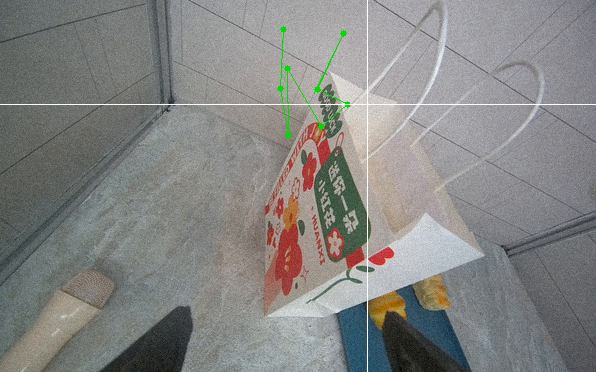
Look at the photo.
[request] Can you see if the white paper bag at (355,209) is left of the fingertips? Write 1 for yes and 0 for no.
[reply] 0
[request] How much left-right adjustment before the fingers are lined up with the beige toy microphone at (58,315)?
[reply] Looks like 24.0 cm to the left.
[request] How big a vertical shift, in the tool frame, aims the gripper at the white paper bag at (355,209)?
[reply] The white paper bag at (355,209) is 0.9 cm up.
